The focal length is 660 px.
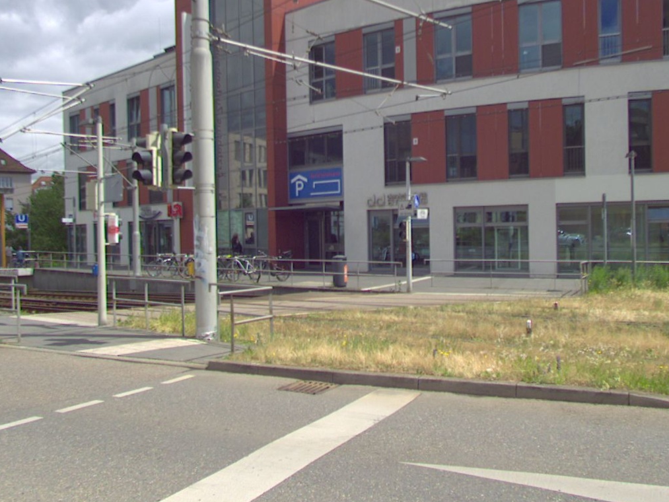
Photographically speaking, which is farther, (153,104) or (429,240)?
(153,104)

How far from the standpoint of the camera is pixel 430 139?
27155 millimetres

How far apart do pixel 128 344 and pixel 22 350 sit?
155 cm

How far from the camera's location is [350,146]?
29360 mm

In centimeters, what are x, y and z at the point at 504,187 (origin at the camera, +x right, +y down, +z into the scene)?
(669, -244, 2574)

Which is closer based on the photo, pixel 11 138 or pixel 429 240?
pixel 11 138

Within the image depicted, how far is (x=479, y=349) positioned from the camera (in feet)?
30.2

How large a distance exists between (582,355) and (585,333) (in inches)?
84.2

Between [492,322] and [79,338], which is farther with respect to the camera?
[492,322]

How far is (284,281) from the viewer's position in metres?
26.7

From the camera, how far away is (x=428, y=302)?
1767cm

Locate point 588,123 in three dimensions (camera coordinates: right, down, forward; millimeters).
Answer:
(9520, -4654, 24491)

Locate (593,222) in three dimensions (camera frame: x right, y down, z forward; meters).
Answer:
(9.76, -1.06, 24.76)

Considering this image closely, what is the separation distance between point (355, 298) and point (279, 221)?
12563 millimetres

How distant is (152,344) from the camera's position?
1037 centimetres

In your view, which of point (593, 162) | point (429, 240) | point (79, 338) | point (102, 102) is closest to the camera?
point (79, 338)

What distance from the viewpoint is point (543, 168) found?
25118 millimetres

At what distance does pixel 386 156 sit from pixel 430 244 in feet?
14.0

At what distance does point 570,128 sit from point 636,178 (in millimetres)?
2977

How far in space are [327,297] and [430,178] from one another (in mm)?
9010

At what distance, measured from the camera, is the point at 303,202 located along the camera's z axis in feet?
103

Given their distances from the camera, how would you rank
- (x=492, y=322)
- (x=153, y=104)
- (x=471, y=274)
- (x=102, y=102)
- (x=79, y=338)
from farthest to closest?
1. (x=102, y=102)
2. (x=153, y=104)
3. (x=471, y=274)
4. (x=492, y=322)
5. (x=79, y=338)

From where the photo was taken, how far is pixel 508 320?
1305cm
